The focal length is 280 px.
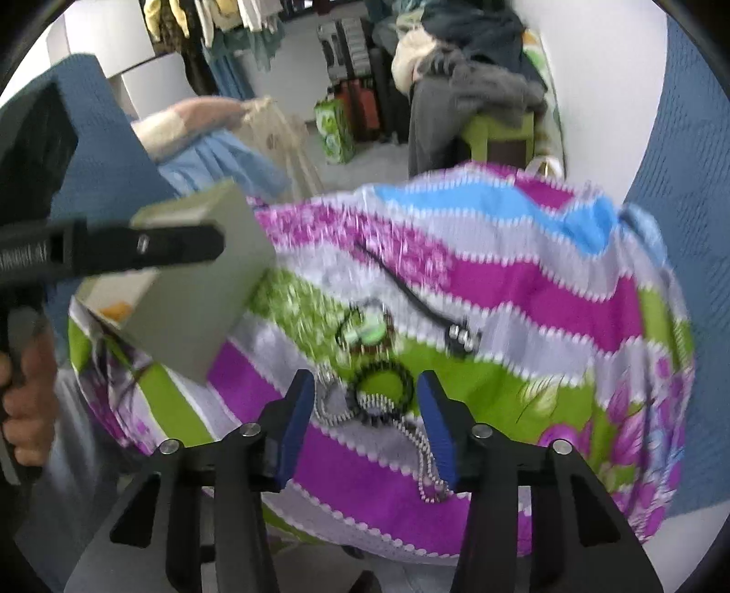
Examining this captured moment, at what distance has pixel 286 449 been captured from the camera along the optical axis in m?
0.073

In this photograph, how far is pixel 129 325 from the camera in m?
0.153

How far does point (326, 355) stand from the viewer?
0.754 ft

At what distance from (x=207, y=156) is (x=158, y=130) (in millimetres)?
143

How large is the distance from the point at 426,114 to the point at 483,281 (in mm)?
565

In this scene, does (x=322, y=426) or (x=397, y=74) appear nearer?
(x=322, y=426)

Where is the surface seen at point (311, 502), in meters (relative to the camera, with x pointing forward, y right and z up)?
(0.149, -0.034, -0.130)

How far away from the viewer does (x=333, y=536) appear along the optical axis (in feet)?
0.443

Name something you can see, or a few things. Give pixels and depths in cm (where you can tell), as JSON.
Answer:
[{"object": "black cord", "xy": [411, 292]}, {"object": "black spiral hair tie", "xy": [386, 386]}, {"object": "green charm bracelet", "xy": [365, 331]}, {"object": "silver ball chain", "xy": [424, 452]}, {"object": "white box", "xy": [196, 283], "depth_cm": 21.3}]

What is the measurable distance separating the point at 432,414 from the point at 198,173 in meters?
0.618

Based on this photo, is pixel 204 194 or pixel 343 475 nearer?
pixel 343 475

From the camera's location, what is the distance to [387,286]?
262mm

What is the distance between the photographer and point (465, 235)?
280 millimetres

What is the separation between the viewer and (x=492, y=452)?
63 mm

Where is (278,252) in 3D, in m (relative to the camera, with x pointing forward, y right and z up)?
(0.316, -0.099, 0.061)

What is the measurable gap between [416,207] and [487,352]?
203mm

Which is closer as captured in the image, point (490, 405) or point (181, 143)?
point (490, 405)

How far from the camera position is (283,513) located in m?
0.146
